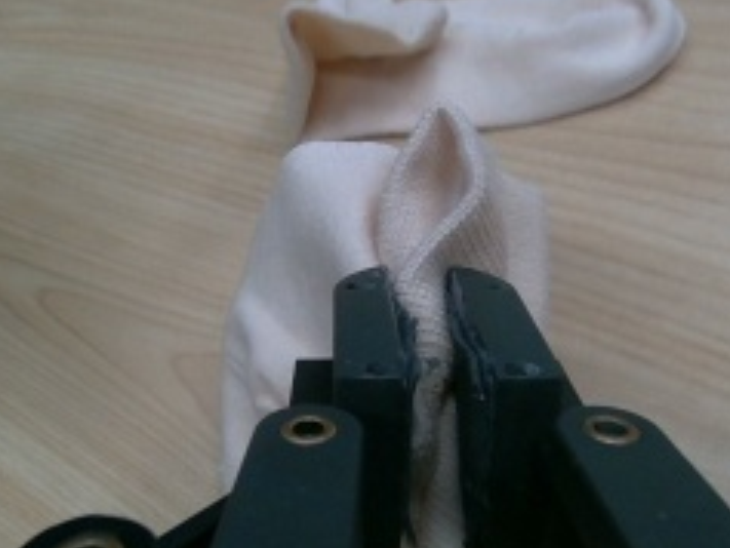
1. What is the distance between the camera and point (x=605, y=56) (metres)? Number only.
0.210
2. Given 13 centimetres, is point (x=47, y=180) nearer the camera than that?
no
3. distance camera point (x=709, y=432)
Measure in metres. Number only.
0.142
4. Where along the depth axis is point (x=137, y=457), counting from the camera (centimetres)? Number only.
16.8
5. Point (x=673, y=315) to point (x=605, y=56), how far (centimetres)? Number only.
9.2
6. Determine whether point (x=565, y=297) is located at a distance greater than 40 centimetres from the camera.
no
